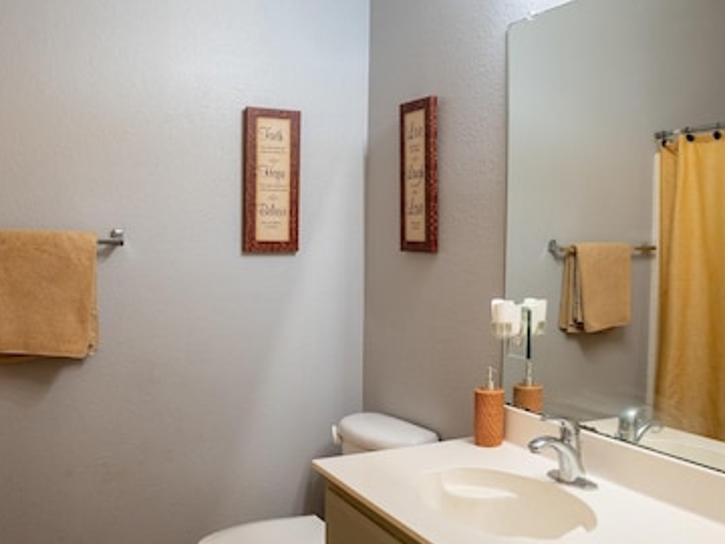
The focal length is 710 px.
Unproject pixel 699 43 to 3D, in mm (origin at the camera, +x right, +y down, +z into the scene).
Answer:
(713, -484, 1467)

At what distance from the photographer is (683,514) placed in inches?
55.9

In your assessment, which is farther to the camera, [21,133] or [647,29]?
[21,133]

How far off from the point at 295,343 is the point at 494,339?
0.88 meters

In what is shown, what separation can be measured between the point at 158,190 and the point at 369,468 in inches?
50.0

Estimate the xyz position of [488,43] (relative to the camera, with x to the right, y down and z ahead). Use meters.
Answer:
(0.37, -0.67, 2.05)

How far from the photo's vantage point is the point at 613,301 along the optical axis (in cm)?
169

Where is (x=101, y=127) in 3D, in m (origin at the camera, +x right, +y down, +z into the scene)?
(-0.87, -0.48, 2.36)

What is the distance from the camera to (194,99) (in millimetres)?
2474

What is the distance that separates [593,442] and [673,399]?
0.23m

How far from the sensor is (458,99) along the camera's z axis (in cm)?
219

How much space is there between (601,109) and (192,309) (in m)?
1.52

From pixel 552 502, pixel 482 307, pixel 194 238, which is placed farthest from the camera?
pixel 194 238

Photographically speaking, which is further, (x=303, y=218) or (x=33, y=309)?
(x=303, y=218)

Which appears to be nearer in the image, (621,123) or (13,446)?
(621,123)

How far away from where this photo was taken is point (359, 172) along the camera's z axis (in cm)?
273

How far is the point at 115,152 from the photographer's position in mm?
2385

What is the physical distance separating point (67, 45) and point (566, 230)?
1.70 meters

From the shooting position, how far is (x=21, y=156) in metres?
2.27

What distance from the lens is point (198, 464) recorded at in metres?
2.54

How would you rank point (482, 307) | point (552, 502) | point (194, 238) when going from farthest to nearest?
point (194, 238)
point (482, 307)
point (552, 502)

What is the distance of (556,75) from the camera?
184cm

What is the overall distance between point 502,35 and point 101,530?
2.05 meters
